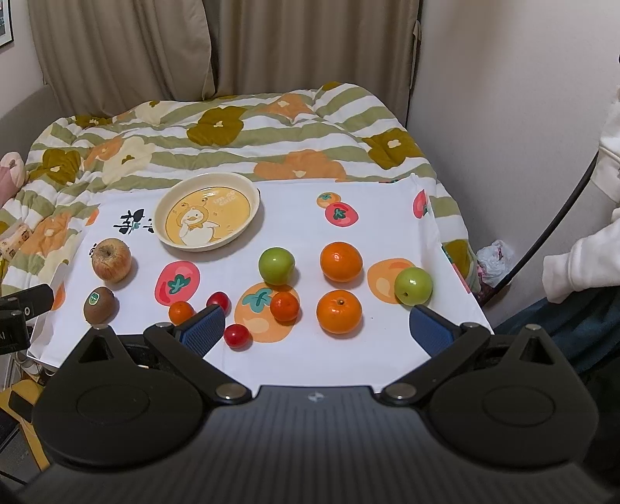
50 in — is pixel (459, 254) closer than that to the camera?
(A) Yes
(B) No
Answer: A
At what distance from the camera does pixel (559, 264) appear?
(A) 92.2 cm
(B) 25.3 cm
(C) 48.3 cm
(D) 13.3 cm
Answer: B
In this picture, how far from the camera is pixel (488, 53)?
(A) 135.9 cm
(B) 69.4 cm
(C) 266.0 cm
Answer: B
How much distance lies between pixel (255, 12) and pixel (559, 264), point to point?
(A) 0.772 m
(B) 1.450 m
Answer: B
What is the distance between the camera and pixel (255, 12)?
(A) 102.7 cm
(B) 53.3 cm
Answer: A
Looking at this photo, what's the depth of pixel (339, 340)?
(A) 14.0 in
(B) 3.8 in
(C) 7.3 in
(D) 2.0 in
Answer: A
